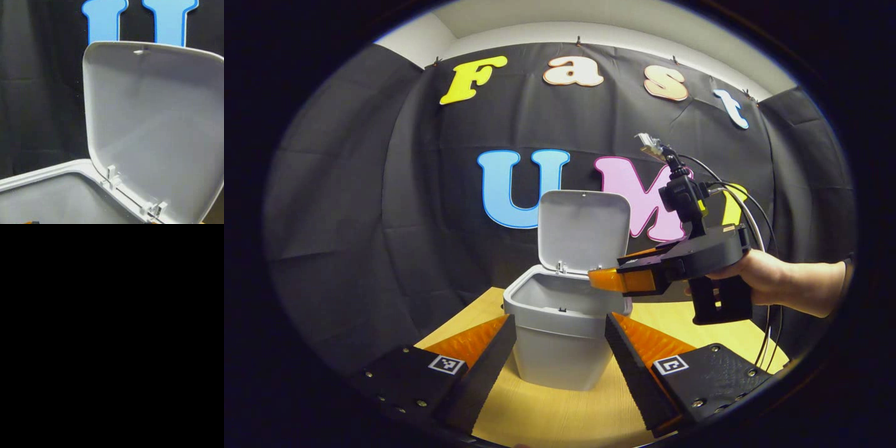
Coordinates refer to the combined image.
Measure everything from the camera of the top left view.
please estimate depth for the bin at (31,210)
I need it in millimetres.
275 millimetres.
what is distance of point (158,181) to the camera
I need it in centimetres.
20.8 centimetres.
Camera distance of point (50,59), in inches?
28.2 inches.
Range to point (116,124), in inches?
9.6 inches.
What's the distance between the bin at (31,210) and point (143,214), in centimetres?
17.2 centimetres.
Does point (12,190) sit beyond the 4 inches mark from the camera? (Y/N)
Y.
